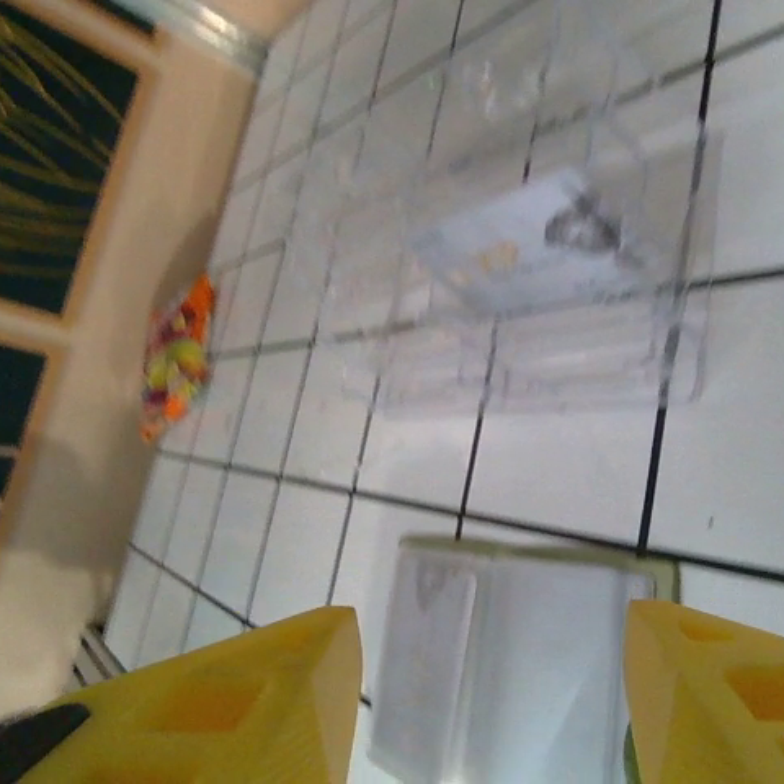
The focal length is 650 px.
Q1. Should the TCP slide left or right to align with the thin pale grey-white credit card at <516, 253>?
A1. right

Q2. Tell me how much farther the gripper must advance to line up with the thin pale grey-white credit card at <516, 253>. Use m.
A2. 0.170

